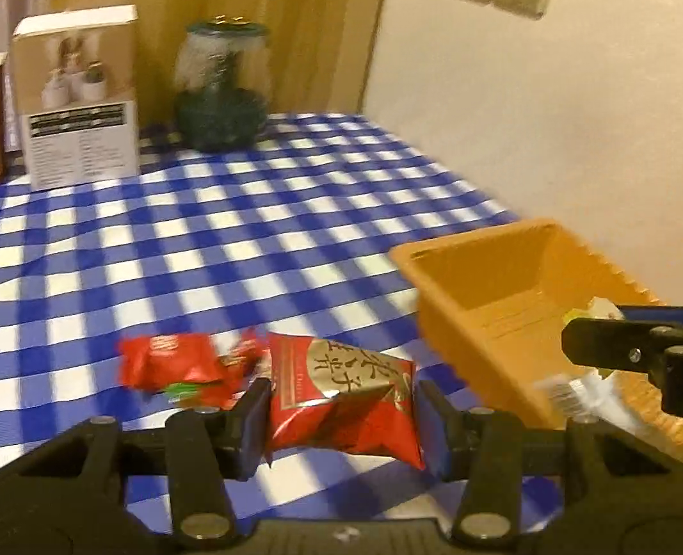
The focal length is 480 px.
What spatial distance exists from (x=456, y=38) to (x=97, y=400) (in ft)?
2.020

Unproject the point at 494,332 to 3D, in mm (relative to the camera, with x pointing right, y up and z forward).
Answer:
(131, -47, 394)

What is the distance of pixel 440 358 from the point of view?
0.359m

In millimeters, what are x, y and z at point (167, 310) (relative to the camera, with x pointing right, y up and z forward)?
(-135, -25, 355)

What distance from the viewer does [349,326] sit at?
1.231ft

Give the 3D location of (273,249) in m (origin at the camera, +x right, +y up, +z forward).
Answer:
(-0.063, 0.026, 0.443)

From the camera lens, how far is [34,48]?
372mm

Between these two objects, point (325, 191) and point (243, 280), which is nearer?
point (243, 280)

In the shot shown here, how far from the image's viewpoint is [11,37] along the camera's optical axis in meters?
1.005

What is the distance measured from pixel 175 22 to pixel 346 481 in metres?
0.597

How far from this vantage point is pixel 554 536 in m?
0.054

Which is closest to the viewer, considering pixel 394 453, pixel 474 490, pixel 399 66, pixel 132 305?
pixel 474 490

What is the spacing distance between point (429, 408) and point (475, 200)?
0.521 metres

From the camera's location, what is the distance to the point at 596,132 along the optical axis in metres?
0.464

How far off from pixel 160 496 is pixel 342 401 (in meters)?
0.163

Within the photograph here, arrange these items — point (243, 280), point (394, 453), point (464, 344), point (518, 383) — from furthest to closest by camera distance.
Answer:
point (243, 280)
point (464, 344)
point (518, 383)
point (394, 453)

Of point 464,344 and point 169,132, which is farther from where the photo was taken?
point 169,132

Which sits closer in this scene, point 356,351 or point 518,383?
point 356,351

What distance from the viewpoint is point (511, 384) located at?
27.0 centimetres

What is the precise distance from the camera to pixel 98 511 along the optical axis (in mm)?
59

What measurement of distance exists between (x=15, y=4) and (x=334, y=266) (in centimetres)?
129.3

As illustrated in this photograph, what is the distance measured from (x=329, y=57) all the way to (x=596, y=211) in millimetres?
479

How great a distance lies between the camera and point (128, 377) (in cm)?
27.0
